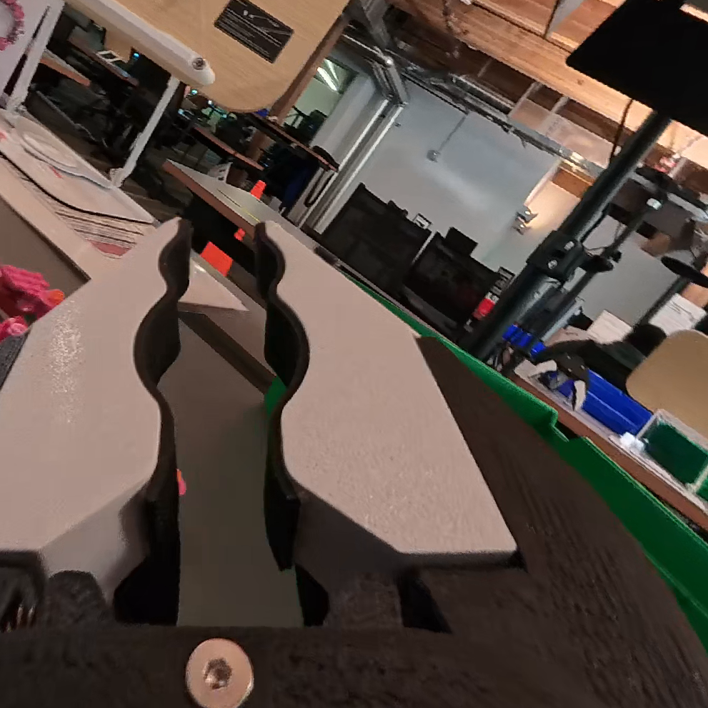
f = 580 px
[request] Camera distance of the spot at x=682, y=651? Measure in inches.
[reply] 2.7
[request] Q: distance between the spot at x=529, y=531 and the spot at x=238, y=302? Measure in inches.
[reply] 19.7
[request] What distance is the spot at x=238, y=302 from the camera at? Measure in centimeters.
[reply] 55.1
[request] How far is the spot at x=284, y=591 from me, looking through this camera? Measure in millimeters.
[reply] 253
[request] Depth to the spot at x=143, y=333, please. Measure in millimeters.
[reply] 92
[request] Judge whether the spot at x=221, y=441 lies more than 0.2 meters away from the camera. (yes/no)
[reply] yes
